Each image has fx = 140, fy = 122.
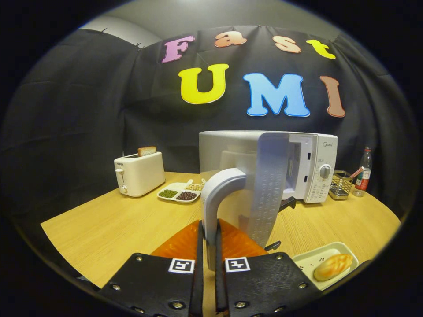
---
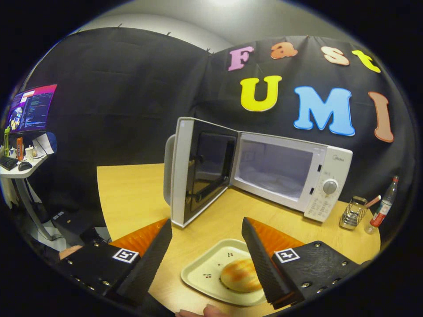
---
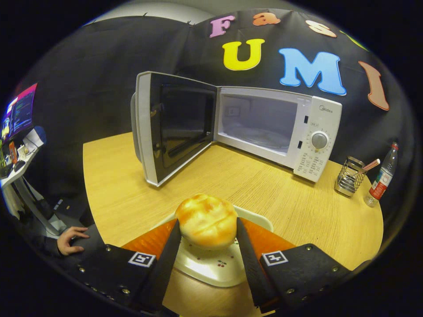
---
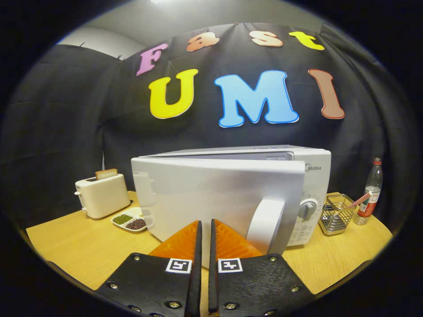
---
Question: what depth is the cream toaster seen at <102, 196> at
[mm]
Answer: 403 millimeters

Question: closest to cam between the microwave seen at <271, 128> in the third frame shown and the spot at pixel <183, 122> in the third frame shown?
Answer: the spot at pixel <183, 122> in the third frame shown

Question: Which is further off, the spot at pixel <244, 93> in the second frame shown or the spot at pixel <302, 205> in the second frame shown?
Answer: the spot at pixel <244, 93> in the second frame shown

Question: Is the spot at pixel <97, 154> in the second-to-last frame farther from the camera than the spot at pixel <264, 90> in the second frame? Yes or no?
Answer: no

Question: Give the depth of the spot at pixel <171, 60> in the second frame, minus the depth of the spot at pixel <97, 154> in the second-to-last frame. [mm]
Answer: 496 millimeters

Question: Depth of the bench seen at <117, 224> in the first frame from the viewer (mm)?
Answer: 279 millimeters

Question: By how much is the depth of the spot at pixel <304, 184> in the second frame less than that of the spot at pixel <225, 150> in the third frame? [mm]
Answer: 134 millimeters

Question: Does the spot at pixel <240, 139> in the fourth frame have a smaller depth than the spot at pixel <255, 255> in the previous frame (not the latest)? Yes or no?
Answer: no

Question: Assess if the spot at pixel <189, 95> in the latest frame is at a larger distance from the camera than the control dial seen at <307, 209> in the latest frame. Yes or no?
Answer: yes

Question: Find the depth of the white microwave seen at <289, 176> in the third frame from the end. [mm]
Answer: 403 millimeters

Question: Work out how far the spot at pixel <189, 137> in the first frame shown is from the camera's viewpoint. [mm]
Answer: 789 millimeters

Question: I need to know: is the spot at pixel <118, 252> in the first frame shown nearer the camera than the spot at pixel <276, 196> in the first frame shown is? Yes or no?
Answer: no

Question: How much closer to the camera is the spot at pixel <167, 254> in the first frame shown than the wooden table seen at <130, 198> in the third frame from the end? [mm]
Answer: 255 millimeters

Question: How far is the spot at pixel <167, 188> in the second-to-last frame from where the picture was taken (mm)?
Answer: 274 millimeters

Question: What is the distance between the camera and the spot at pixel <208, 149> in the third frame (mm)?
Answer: 490 millimeters

